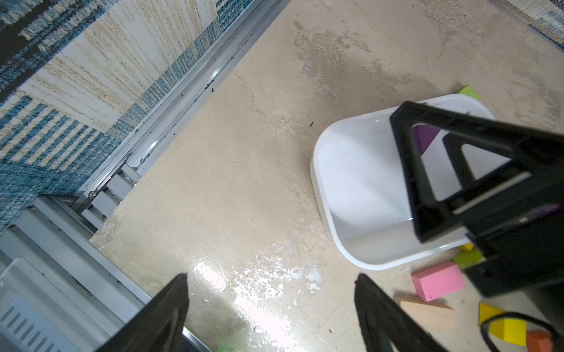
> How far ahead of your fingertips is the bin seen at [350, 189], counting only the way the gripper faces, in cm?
18.0
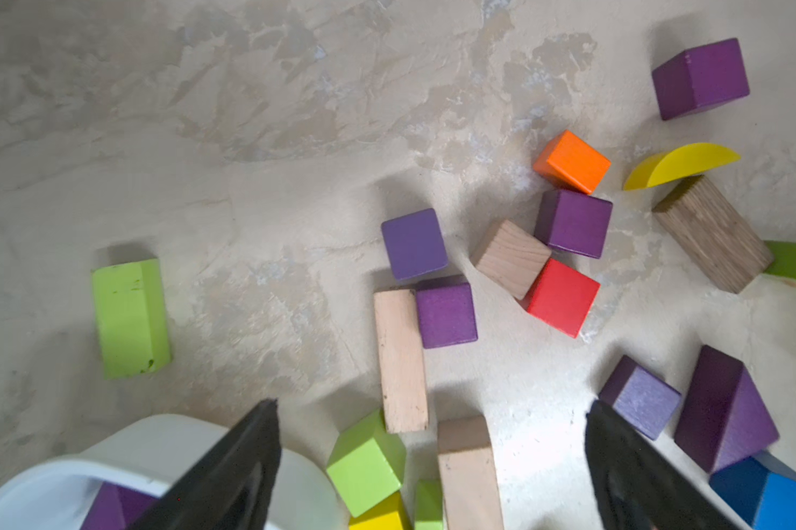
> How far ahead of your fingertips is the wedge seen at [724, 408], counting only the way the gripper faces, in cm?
6.1
